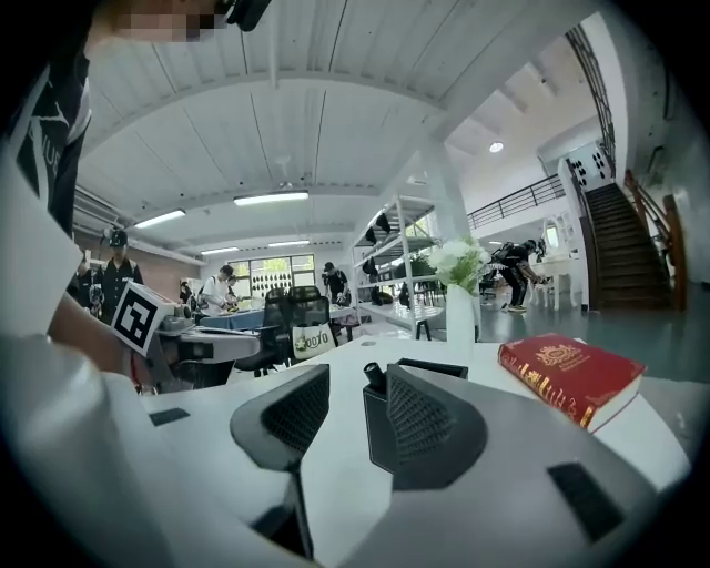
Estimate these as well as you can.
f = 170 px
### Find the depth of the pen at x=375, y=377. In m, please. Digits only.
0.157

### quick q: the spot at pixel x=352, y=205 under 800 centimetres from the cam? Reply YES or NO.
YES.

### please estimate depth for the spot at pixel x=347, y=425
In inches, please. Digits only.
9.1

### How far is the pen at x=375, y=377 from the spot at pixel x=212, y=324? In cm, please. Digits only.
262.3

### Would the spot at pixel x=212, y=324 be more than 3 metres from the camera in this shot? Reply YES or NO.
NO.

